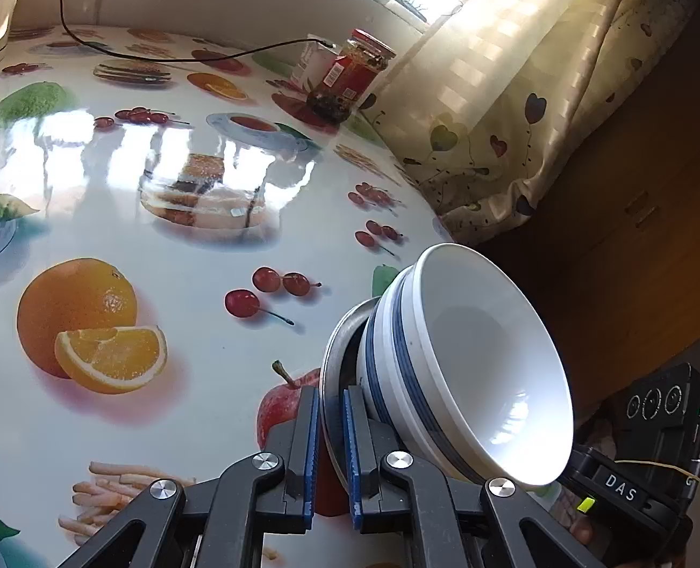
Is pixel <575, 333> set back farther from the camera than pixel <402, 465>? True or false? True.
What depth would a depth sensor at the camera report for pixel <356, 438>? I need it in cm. In this image, the depth of pixel <356, 438> is roughly 8.4 cm.
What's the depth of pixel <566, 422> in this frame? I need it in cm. The estimated depth of pixel <566, 422> from the camera is 12.0 cm.
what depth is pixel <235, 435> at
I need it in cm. The distance between the camera and pixel <235, 435> comes out to 13.2 cm.
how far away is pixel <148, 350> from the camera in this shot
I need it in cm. The photo places pixel <148, 350> at a depth of 12.9 cm.
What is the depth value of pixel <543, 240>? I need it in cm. Seen from the camera, pixel <543, 240> lies at a depth of 88.5 cm.
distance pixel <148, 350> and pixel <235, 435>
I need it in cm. Pixel <148, 350> and pixel <235, 435> are 5.7 cm apart.
